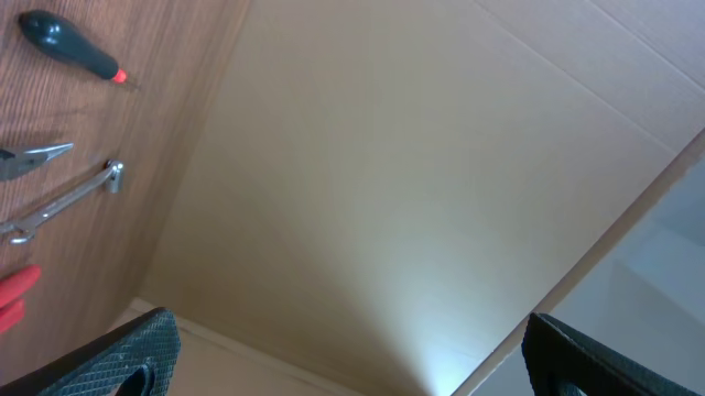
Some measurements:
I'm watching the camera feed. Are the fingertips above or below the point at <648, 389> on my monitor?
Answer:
above
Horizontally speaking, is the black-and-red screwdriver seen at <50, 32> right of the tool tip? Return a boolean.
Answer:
false
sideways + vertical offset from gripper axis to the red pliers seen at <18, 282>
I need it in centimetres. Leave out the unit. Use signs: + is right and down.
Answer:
[-25.6, 10.2]
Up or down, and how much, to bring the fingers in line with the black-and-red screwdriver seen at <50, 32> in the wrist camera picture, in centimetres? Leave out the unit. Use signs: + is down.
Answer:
-7.3
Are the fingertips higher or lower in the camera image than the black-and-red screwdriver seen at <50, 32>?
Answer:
lower
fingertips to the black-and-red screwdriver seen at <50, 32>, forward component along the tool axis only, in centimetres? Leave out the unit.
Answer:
13.4
